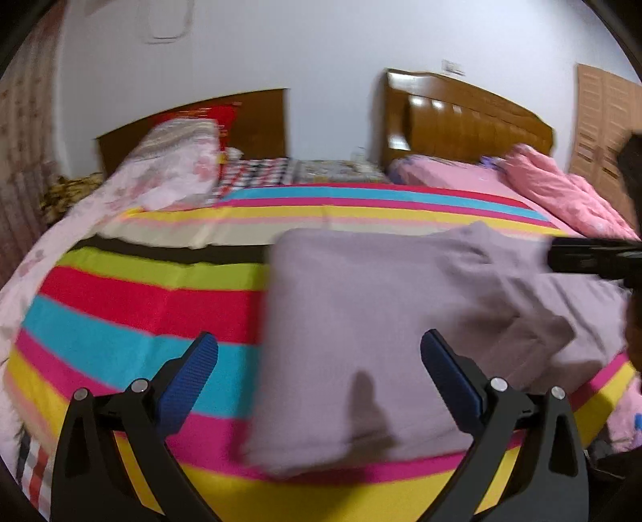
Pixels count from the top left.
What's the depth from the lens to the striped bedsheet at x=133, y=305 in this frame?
Roughly 21.0 centimeters
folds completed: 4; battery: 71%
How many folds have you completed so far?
4 folds
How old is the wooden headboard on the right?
Can't tell from the photo.
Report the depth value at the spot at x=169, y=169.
Roughly 91.6 centimeters
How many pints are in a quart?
Two pints
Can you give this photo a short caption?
Folding cloth on a striped bed
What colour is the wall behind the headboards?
The wall is white.
